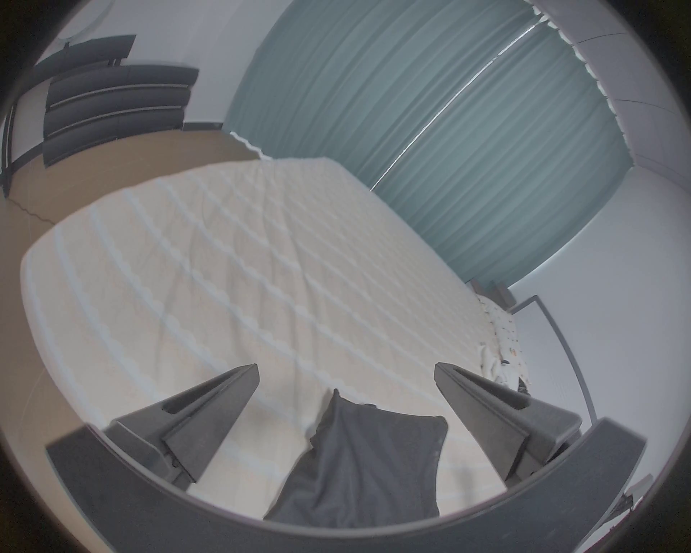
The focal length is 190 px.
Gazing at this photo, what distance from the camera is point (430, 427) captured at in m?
0.294

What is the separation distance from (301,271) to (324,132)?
1.497 m

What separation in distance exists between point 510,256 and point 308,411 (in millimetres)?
2073

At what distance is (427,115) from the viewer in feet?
3.379

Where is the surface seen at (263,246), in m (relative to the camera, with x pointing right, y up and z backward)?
(-0.160, 0.060, -0.350)

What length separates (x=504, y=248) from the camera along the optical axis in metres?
1.408

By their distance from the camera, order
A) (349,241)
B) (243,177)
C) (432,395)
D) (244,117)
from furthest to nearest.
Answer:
(244,117)
(349,241)
(243,177)
(432,395)

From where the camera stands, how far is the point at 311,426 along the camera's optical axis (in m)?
0.212

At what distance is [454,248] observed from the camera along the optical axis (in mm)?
1558

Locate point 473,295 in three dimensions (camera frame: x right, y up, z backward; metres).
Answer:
(1.038, -0.154, -1.323)

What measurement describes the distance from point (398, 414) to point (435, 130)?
1653 mm

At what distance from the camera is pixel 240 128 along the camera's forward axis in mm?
1387

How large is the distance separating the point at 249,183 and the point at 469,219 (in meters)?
1.640

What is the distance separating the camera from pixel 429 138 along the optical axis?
1.127m

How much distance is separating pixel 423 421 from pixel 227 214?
57.4 centimetres

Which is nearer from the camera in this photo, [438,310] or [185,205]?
[185,205]

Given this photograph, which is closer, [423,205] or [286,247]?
[286,247]

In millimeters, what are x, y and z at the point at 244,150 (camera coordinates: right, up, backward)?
(-942, 1191, -1425)

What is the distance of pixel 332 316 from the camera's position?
356 mm

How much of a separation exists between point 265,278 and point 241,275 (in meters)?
0.042

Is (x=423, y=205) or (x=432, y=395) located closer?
(x=432, y=395)

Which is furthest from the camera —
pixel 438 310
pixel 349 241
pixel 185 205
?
pixel 438 310

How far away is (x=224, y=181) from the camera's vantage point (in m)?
0.379
